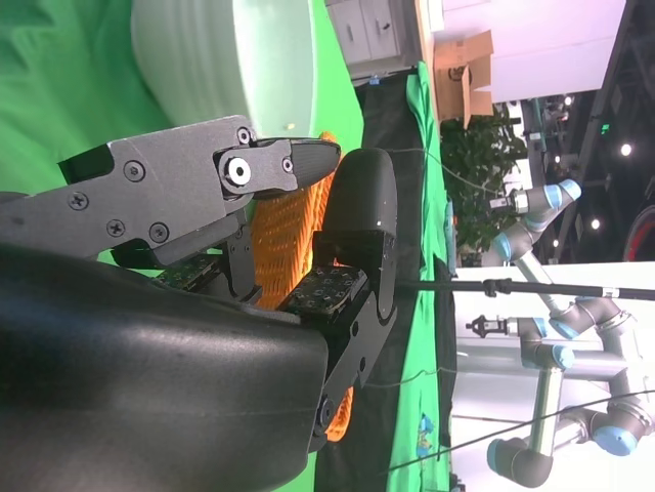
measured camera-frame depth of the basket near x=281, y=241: 1.2 feet
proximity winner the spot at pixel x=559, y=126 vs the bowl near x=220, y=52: the bowl near x=220, y=52
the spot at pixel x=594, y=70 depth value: 7.9 feet
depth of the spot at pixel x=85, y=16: 0.8 feet
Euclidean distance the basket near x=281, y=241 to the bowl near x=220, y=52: 0.5 feet
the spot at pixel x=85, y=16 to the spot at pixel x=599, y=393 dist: 6.2 feet
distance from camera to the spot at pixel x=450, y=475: 4.8 feet
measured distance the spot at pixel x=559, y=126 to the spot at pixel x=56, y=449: 19.9 feet
